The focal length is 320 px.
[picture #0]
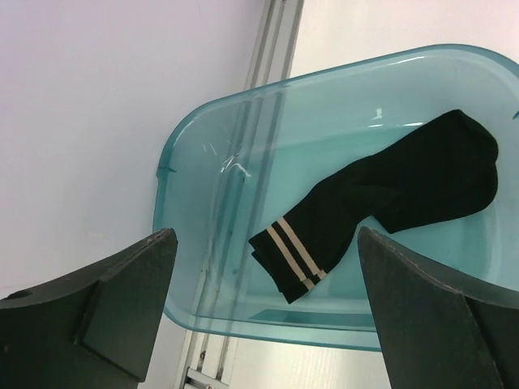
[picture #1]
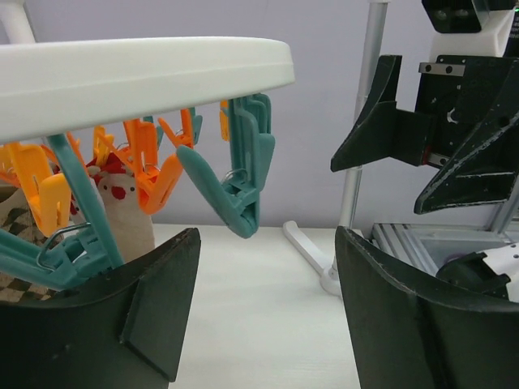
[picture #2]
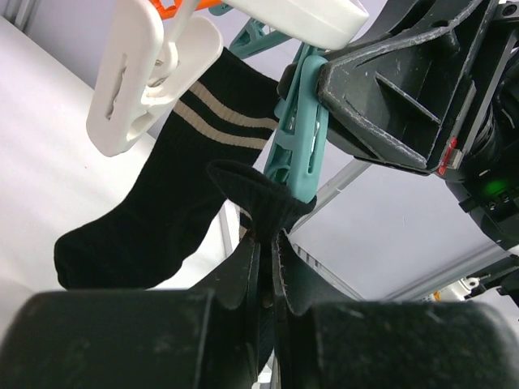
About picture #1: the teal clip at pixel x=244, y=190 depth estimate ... 13.5 cm.
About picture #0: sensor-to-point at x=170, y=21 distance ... 36.7 cm.
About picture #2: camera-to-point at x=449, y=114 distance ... 15.5 cm.
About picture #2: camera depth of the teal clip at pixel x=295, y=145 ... 12.2 cm.
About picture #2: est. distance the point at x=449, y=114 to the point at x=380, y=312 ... 15.5 cm.
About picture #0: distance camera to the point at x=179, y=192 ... 38.8 cm.
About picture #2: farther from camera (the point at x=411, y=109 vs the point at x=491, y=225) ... The point at x=491, y=225.
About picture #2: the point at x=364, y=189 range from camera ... 67.9 cm.
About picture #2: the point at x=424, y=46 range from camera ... 15.5 cm.
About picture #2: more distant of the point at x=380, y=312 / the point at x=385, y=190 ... The point at x=385, y=190.
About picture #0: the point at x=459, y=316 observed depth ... 7.0 cm.
